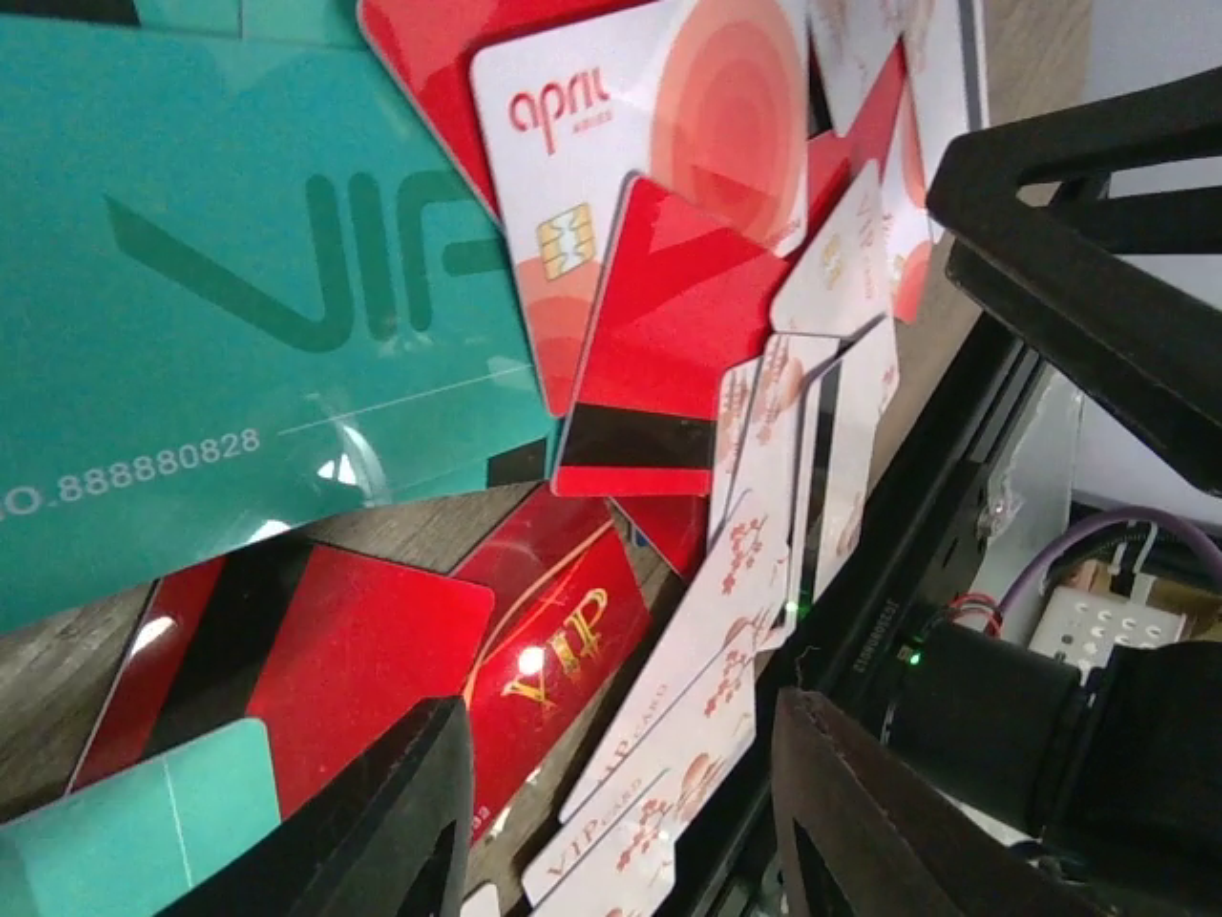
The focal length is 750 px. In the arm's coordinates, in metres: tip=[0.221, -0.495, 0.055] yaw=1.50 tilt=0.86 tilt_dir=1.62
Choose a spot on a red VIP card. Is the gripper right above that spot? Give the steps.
Red VIP card: pixel (319, 640)
Spot straight below the gripper: (432, 628)
Offset right in the image ≈ -0.019 m
Offset up in the image ≈ 0.007 m
Image right, in the arm's axes = (cos(yaw), sin(yaw)) = (cos(1.50), sin(1.50)) = (0.071, 0.997)
Image up, in the arm's axes = (-sin(yaw), cos(yaw)) = (-0.997, 0.071)
Move = offset right × image right + offset up × image up = -0.019 × (0.071, 0.997) + 0.007 × (-0.997, 0.071) = (-0.008, -0.018) m
Goal = tip + move = (0.221, -0.495) + (-0.008, -0.018) = (0.213, -0.513) m
Distance to move = √((-0.008)² + (-0.018)²) = 0.01970 m
Lined up (within 0.02 m)? 0.01970 < 0.02, so yes
